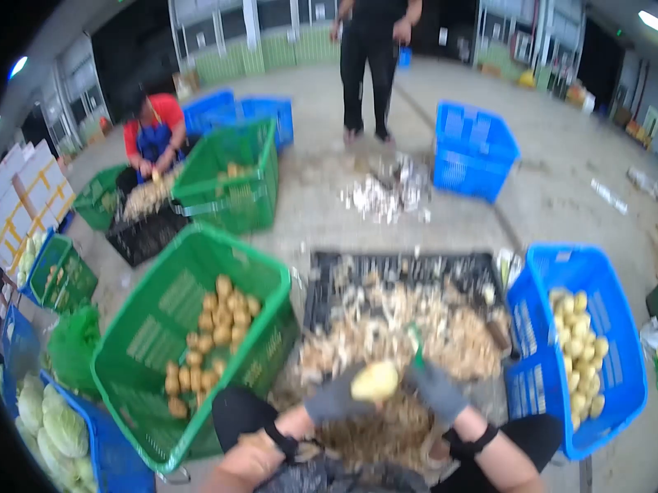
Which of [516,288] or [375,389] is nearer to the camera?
[375,389]

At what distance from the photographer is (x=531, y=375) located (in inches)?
19.38

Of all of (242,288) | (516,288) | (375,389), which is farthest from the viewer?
(242,288)

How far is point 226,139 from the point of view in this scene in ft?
4.817

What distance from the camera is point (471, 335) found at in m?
0.521

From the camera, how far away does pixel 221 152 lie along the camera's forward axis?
4.804ft

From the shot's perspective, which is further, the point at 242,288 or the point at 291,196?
the point at 291,196

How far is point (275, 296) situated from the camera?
1.849 ft

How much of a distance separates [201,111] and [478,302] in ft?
8.552

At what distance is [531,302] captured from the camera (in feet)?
1.773

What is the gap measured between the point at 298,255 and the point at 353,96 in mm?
1225

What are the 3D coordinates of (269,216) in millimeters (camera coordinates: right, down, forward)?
(-278, -138, 1159)

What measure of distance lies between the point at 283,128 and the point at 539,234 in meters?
1.770

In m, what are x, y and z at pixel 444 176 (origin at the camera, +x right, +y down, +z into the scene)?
(0.613, -0.383, 1.224)

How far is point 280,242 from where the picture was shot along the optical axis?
1.167 m

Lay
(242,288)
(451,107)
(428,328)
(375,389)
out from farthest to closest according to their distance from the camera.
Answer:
(451,107)
(242,288)
(428,328)
(375,389)

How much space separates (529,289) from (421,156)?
1169 millimetres

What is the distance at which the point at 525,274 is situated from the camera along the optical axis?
1.937ft

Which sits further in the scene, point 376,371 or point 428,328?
point 428,328

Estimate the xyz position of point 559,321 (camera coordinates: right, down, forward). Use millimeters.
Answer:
(830, 280, 603)

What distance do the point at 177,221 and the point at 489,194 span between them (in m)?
1.751

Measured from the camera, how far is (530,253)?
0.569 meters

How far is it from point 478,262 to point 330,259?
0.453 m
